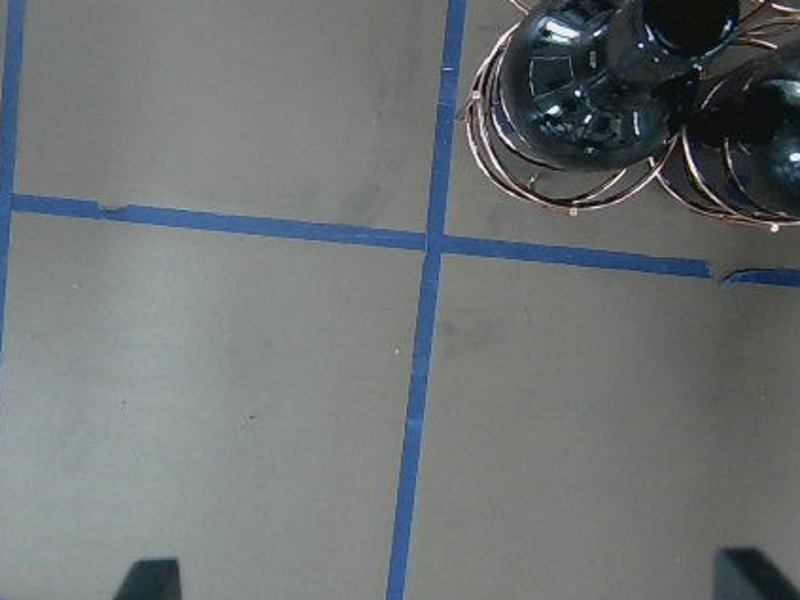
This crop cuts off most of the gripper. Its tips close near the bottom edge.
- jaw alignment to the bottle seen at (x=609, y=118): Right 6.9 cm, up 9.1 cm.
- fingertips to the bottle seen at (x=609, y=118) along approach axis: 15.7 cm.
